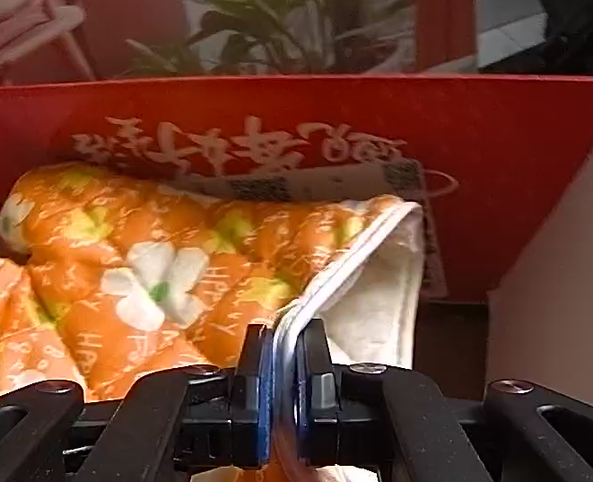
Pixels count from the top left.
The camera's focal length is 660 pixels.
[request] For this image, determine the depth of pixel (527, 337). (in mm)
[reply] 229 millimeters
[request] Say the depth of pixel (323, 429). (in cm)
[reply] 9.7 centimeters
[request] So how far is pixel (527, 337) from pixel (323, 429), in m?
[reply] 0.153 meters
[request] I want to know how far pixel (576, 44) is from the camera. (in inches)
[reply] 40.0 inches
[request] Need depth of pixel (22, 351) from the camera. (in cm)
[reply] 20.7 centimeters
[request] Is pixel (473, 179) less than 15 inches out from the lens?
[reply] yes
